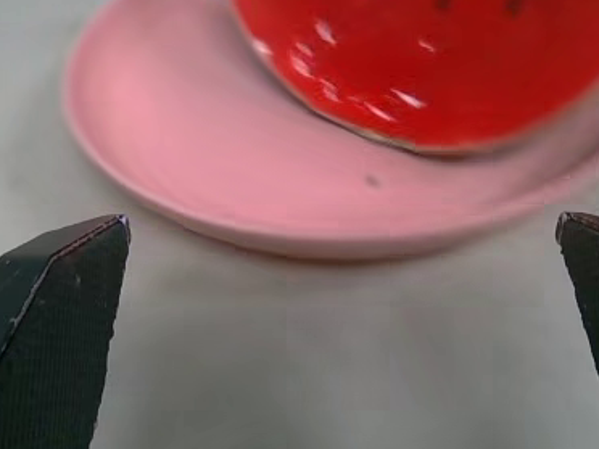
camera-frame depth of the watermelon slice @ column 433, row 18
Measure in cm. 19.0 cm
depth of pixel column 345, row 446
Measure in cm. 13.9 cm
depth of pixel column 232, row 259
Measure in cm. 17.9 cm
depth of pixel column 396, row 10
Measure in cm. 19.7 cm
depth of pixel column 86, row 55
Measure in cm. 21.9 cm
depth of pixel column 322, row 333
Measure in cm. 15.9 cm
